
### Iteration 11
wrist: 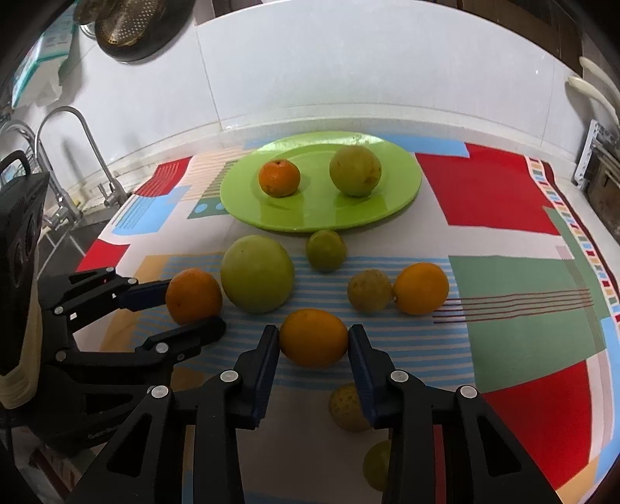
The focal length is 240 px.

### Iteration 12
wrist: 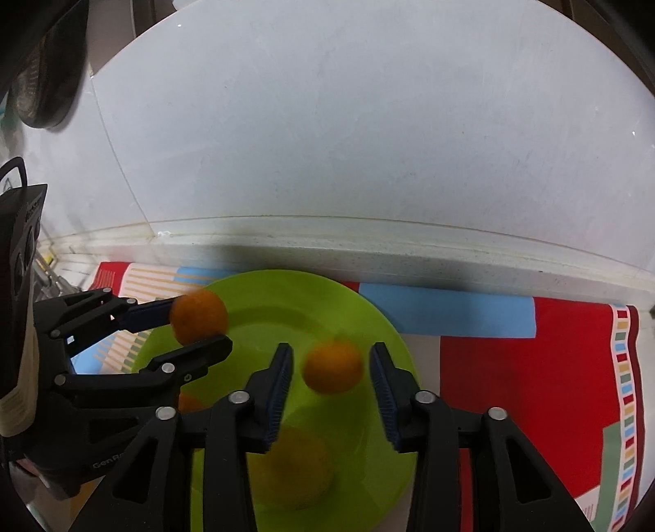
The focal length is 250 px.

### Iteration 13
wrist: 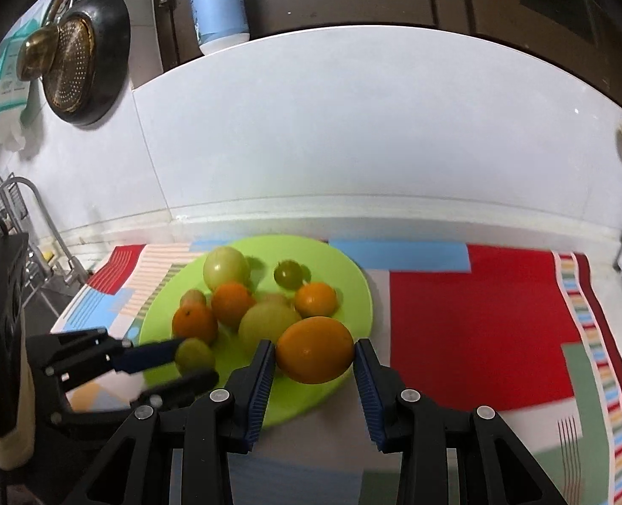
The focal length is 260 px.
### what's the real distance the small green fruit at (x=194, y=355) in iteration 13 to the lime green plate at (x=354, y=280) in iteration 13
~147mm.

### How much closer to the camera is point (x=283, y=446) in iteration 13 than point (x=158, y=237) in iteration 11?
96mm.

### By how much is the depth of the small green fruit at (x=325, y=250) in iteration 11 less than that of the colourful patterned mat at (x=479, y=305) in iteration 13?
41mm.

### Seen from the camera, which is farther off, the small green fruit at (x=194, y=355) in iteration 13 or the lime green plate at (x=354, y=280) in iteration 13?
The lime green plate.

